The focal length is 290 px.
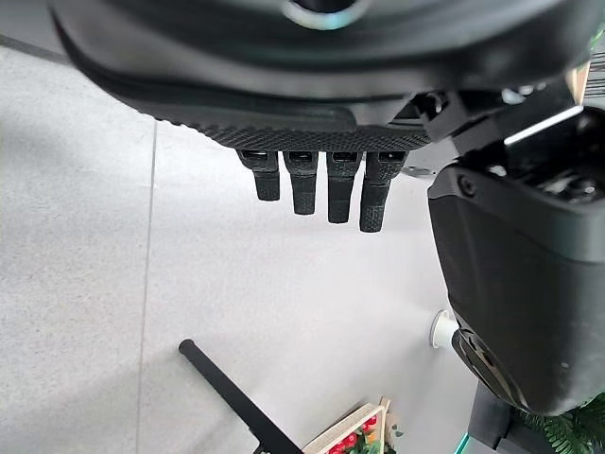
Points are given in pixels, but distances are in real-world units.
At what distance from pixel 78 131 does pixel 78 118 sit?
0.020 metres

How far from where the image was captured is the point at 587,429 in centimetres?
108.4

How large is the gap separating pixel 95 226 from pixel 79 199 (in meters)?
0.049

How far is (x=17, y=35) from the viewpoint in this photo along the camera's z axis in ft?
1.035

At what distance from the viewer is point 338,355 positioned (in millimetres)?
1089

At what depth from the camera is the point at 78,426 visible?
0.503 m

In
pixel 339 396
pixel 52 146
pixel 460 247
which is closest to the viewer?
pixel 460 247

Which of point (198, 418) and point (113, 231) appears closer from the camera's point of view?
point (113, 231)

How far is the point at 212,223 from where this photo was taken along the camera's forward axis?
63.1cm

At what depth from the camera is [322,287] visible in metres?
0.956

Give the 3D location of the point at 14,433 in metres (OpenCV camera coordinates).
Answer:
(-0.483, 0.311, 0.438)

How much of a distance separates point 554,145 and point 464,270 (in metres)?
0.034

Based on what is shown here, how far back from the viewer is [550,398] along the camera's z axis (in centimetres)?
6.6

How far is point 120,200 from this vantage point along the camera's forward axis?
498mm

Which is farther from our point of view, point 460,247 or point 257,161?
point 257,161

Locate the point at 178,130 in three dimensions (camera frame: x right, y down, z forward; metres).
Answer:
(-0.267, -0.206, 0.548)

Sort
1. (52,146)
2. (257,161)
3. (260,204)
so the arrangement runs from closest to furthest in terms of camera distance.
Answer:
(257,161) < (52,146) < (260,204)

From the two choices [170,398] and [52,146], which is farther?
[170,398]

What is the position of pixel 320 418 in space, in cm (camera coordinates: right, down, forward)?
(1.0, 67.1, 107.2)

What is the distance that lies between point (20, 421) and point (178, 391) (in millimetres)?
257

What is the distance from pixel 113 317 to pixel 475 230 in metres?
0.626

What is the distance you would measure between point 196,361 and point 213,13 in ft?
2.105

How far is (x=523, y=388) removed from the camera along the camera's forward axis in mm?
73
